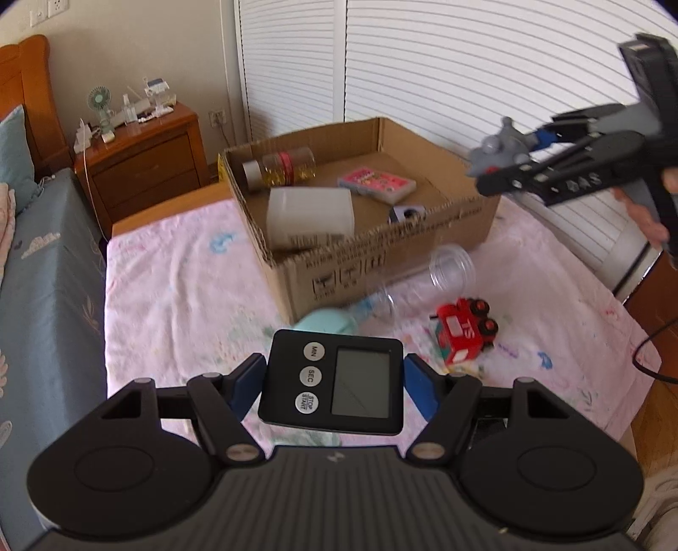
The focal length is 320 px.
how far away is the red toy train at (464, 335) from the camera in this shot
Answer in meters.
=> 0.242 meters
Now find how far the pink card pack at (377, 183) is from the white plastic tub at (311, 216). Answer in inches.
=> 5.2 inches
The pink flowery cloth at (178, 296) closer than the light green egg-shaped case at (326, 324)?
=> Nope
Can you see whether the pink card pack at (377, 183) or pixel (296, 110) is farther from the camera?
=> Pixel (296, 110)
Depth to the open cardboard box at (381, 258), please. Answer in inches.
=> 10.7 inches
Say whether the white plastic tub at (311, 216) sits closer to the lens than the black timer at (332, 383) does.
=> Nope
